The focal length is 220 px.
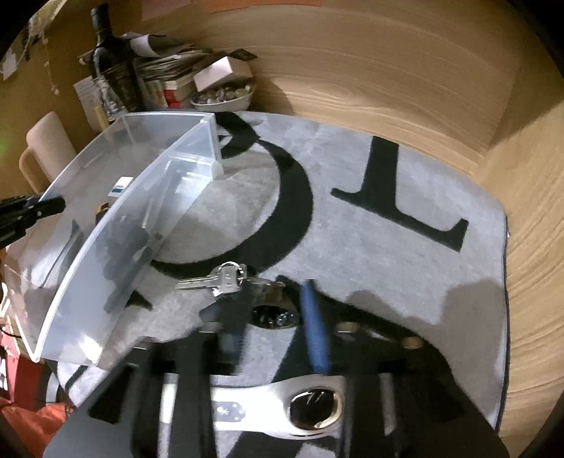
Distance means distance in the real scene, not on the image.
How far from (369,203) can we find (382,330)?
12.9cm

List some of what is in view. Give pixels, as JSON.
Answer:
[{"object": "clear bin", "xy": [116, 226]}]

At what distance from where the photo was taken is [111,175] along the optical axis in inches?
9.08

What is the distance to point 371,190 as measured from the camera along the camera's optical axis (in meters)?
0.22

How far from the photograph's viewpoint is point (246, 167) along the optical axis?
0.801 ft

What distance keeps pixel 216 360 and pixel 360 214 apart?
18.4 centimetres

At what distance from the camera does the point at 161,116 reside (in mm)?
193

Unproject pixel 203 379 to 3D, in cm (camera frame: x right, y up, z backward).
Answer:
(-2.3, -4.5, -5.4)

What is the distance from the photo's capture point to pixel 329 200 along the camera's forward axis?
0.703 feet

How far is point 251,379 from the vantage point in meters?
0.12

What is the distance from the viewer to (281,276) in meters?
0.17

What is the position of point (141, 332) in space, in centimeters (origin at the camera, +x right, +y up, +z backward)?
(-11.0, -8.0, -13.9)

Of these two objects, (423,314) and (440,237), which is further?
(440,237)

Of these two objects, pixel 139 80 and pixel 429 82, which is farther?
pixel 139 80

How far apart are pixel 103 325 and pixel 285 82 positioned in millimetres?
414

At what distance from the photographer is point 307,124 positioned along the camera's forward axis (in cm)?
29.7

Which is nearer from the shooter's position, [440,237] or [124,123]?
[440,237]

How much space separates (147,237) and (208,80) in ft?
0.89
